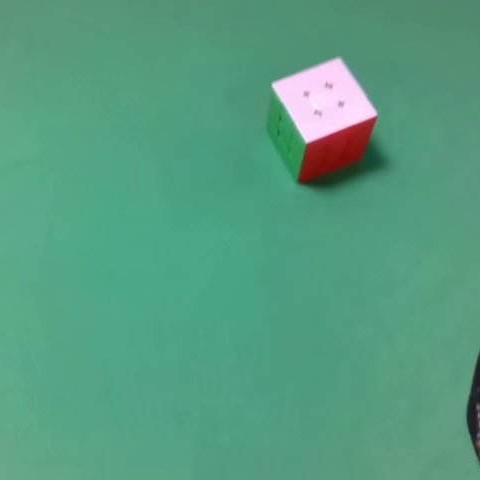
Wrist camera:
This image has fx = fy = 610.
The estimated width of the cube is 7.4 centimeters.
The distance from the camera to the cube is 41.2 centimeters.
